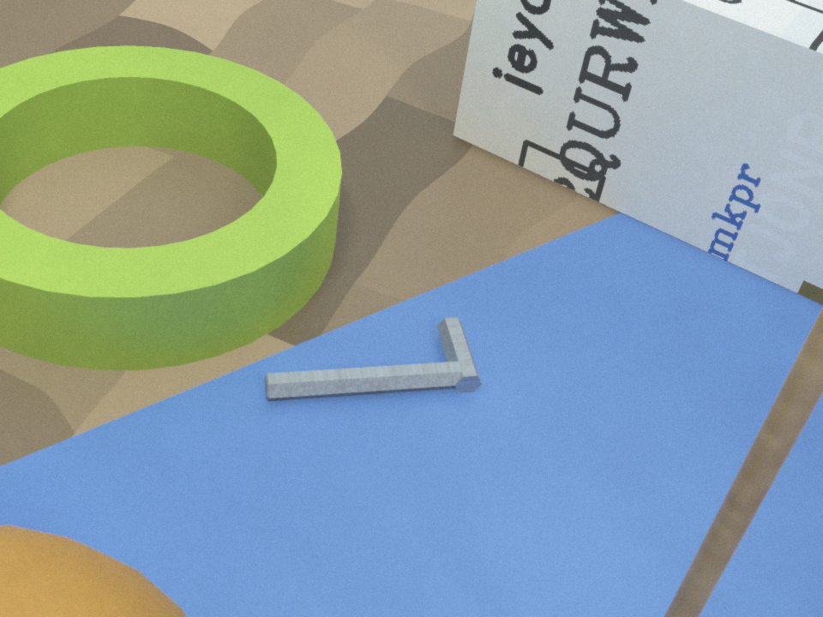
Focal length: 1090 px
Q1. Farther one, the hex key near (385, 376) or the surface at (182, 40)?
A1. The surface at (182, 40).

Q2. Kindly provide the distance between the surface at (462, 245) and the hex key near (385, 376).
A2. About 6.5 centimeters.

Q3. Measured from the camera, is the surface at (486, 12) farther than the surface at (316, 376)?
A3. Yes.

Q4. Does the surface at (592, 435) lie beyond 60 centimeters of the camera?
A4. No.

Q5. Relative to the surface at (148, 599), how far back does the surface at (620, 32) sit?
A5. About 14.8 centimeters.

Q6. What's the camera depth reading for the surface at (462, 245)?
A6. About 31.4 centimeters.

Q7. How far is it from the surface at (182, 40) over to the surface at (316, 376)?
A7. About 16.9 centimeters.

